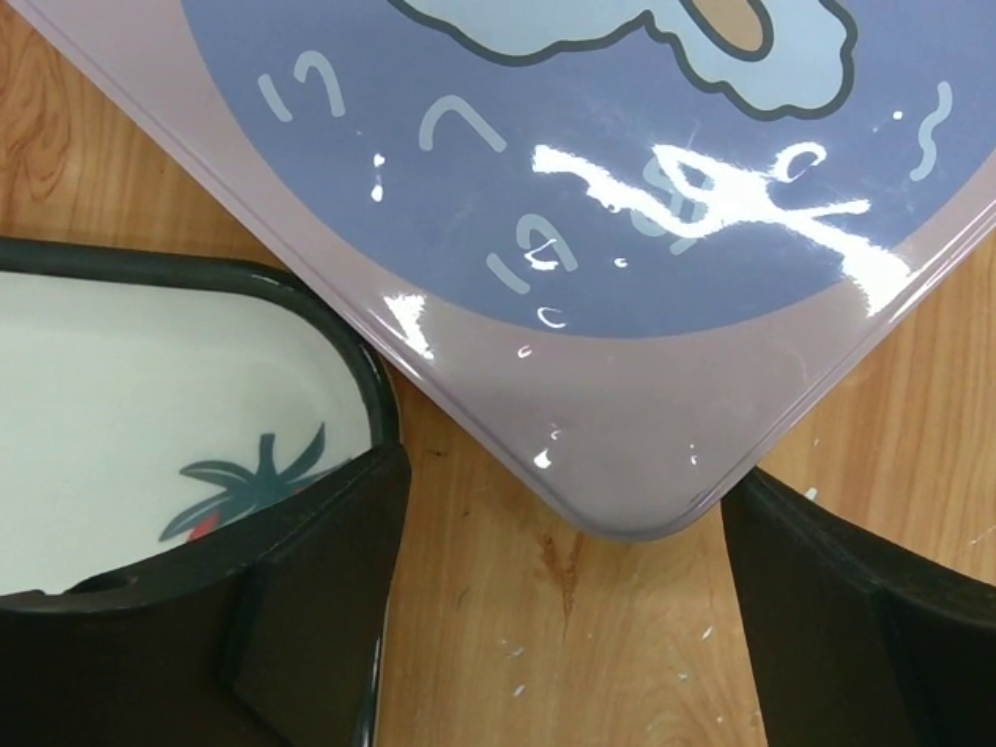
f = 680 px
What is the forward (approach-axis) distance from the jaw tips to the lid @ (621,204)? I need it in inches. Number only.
0.8

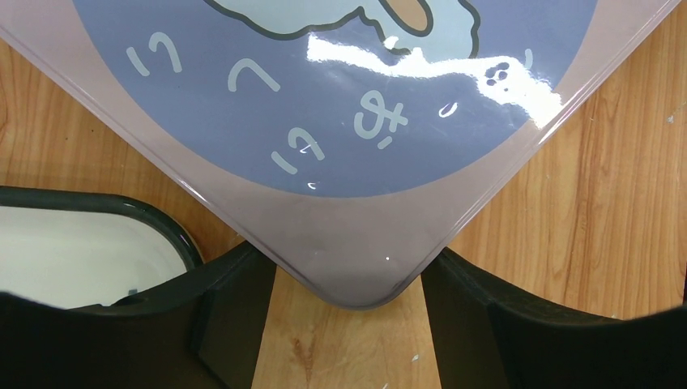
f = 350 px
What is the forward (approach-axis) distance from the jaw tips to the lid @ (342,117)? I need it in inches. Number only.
0.3

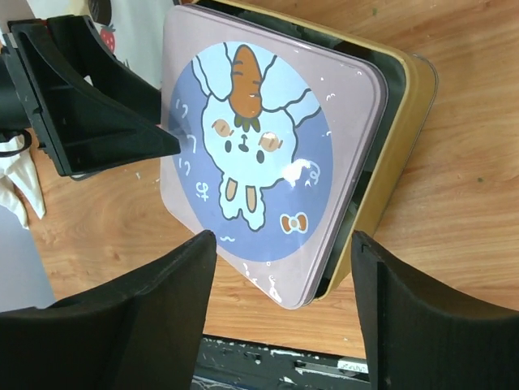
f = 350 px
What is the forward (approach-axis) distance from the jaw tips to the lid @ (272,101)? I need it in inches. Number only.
4.5

